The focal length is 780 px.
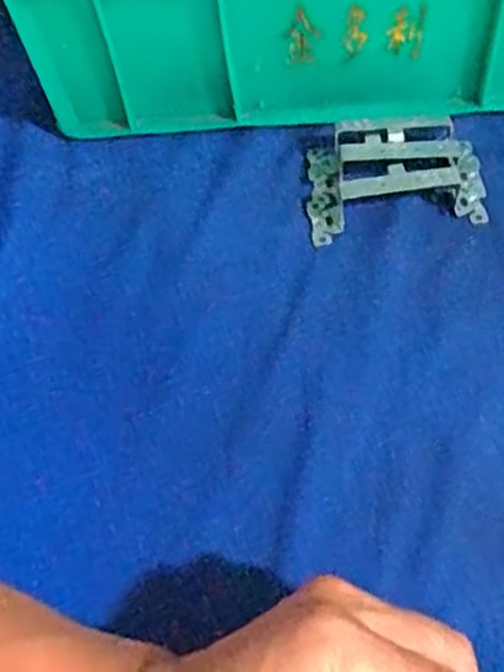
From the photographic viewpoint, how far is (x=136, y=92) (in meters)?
0.49

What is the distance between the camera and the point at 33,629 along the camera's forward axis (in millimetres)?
313

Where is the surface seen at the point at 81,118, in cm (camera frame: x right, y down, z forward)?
(-10.9, -14.1, 50.9)

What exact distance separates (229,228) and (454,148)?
0.472ft

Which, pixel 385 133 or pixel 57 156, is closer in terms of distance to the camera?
pixel 385 133

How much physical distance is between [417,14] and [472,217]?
12.4 centimetres

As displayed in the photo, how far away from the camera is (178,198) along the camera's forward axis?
477 millimetres

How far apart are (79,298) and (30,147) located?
4.54 inches

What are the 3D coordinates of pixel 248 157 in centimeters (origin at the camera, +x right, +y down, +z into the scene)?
(-0.2, -11.3, 48.7)

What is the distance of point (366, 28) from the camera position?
17.54 inches

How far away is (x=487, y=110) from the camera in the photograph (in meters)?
0.49

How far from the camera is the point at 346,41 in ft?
1.49

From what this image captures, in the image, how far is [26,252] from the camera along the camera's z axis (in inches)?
18.63

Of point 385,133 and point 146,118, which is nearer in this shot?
point 385,133

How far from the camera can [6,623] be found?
31.4cm

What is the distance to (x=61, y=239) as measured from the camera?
475mm

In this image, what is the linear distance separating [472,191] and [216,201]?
156mm

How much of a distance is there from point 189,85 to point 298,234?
0.402 ft

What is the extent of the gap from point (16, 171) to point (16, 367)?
0.13 m

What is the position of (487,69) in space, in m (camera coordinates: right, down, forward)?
(0.147, -0.167, 0.465)
